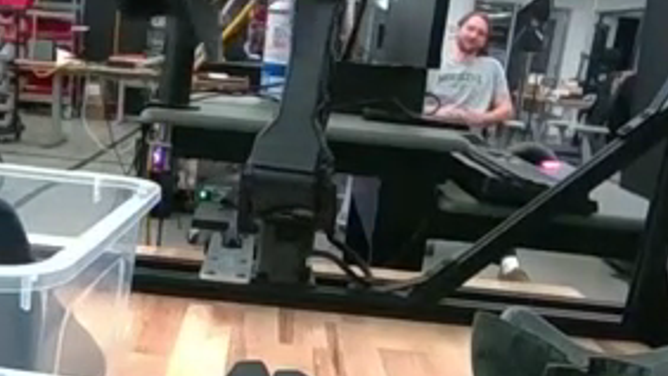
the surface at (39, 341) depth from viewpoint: 36.3 centimetres.
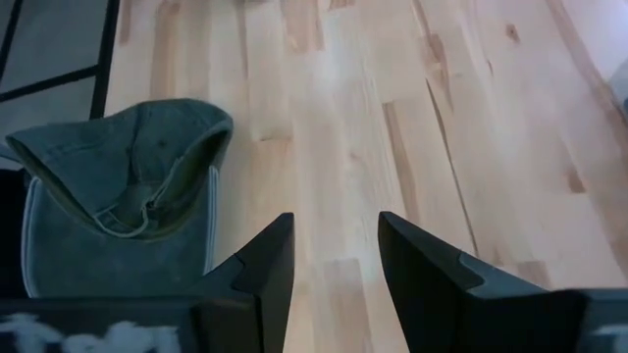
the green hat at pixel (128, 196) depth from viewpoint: 31.3 centimetres.
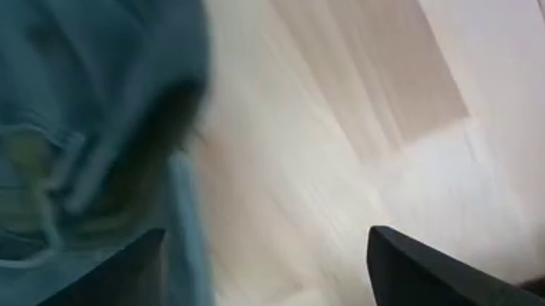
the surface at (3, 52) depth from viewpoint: 16.7 centimetres.
